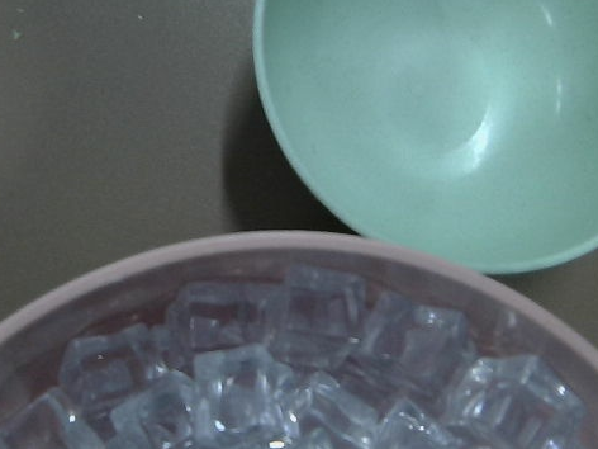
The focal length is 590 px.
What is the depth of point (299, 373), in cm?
16.3
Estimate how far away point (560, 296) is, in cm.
22.5
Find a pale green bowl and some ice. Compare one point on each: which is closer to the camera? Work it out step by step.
Pale green bowl: pixel (454, 36), depth ≈ 22.4 cm
Ice: pixel (110, 367), depth ≈ 16.0 cm
Depths: 16.0 < 22.4
Closer: ice
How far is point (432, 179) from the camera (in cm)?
21.8
